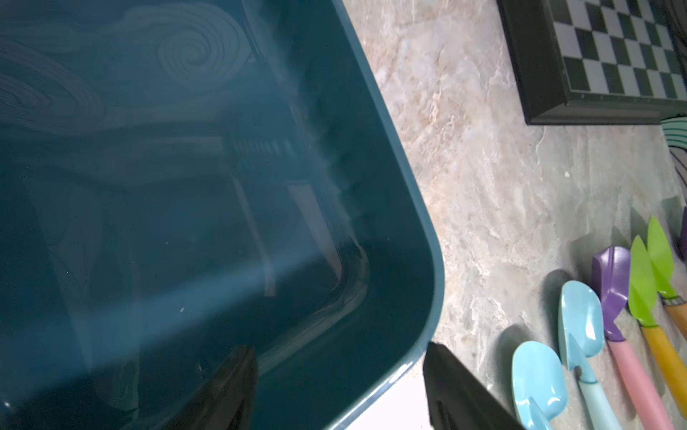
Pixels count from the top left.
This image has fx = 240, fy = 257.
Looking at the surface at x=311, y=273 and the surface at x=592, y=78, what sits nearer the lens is the surface at x=311, y=273.
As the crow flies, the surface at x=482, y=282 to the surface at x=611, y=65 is 0.325 metres.
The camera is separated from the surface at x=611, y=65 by 0.305 metres.
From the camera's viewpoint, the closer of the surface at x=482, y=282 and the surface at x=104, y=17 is the surface at x=104, y=17.
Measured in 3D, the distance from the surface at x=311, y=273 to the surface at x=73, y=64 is 0.196 metres.
